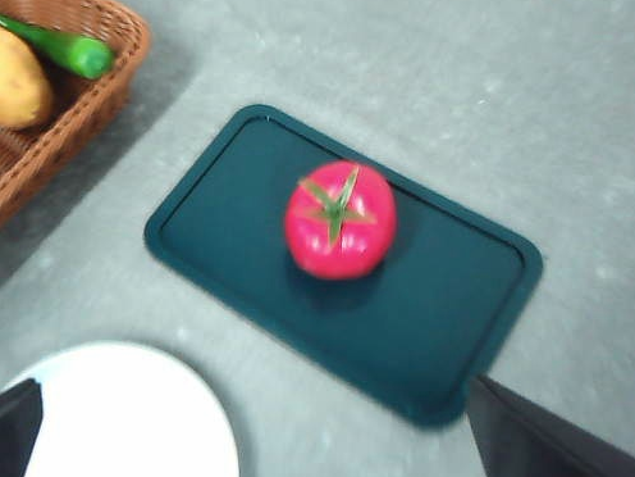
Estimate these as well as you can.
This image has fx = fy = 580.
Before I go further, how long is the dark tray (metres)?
About 0.265 m
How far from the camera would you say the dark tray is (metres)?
About 0.405 m
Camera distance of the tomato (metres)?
About 0.371 m
